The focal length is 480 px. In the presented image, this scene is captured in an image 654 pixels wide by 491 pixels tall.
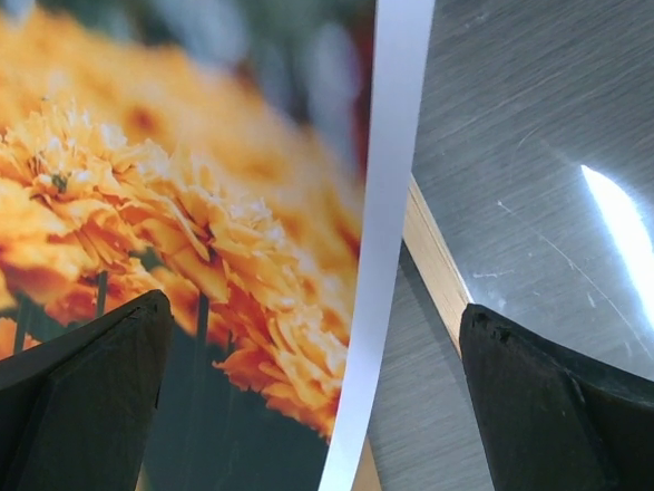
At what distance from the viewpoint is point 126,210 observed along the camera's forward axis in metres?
0.264

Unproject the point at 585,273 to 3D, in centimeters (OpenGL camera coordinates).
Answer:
(14.1, -1.6, -26.1)

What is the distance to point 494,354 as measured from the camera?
12.2 centimetres

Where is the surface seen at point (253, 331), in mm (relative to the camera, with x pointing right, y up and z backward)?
(-41, -48, -268)

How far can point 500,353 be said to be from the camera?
0.117 m

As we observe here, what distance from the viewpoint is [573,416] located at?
83 mm

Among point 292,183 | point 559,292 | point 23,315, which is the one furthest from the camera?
point 23,315

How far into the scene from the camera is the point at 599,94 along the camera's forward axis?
0.252 m

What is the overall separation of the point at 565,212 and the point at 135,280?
0.790 feet

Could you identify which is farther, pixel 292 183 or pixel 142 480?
pixel 142 480

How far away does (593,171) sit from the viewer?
0.839ft

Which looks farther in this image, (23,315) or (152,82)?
(23,315)

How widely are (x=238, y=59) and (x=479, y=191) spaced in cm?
14.3

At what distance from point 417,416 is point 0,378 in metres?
0.240

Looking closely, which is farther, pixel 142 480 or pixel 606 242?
pixel 142 480

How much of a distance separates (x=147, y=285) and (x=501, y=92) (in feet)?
0.729

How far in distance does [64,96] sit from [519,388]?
0.258 meters

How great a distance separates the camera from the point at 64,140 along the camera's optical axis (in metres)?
0.259

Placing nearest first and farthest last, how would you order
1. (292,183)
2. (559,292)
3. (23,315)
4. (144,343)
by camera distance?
(144,343) < (292,183) < (559,292) < (23,315)

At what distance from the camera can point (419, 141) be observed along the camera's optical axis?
0.268 m

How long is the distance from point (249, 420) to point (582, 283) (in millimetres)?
202

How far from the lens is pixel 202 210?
0.256 m

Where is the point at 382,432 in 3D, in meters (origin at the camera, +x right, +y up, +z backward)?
(0.033, -0.112, -0.286)
